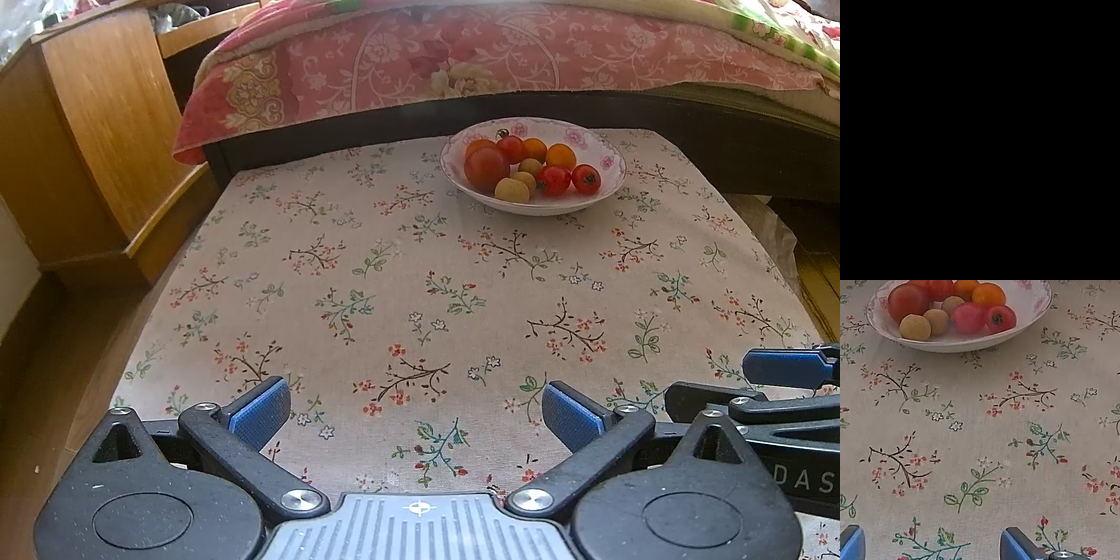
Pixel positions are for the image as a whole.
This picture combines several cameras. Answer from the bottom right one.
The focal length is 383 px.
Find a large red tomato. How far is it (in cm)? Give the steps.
Pixel: (908, 300)
Edge pixels: (886, 308), (928, 294)
Size in pixels = sqrt((928 - 886)^2 + (308 - 294)^2) = 44 px
Actual size ≈ 4.2 cm
Depth = focal length * actual size / size in pixels = 383 * 4.2 / 44 = 36.6 cm
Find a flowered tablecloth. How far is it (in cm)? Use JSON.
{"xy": [928, 424], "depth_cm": 29.1}
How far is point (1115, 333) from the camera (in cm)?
32.4
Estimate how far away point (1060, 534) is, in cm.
21.3
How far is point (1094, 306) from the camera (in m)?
0.356
